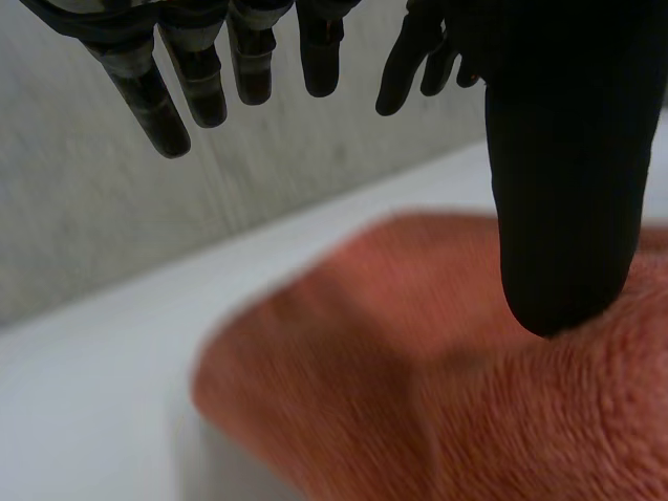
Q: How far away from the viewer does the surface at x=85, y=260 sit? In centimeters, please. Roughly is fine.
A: Depth: 56 centimeters.
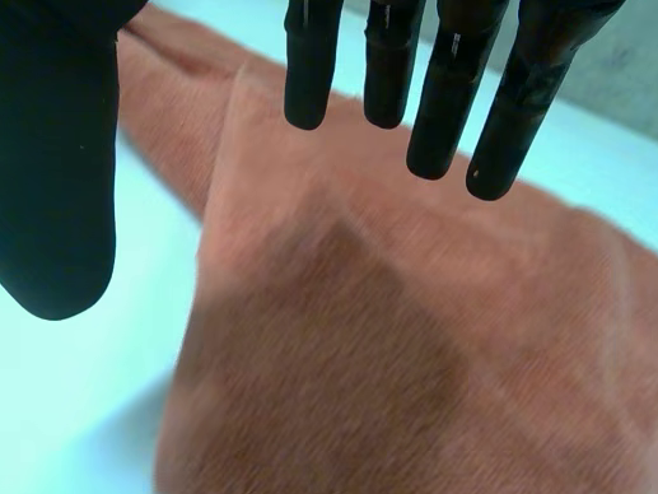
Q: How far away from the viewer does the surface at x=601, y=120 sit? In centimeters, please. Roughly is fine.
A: Depth: 69 centimeters.
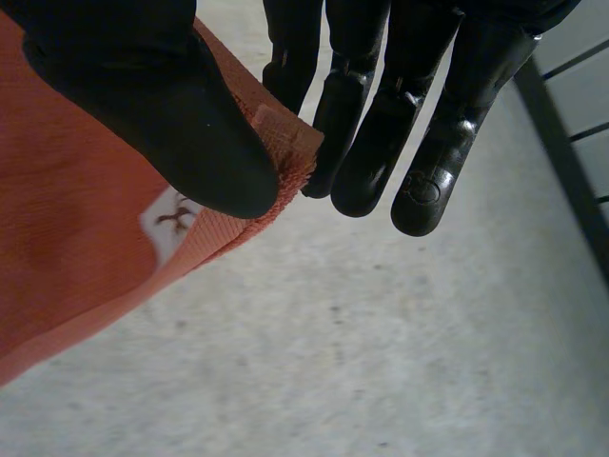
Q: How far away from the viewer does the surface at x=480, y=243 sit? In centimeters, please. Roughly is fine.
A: Depth: 86 centimeters.
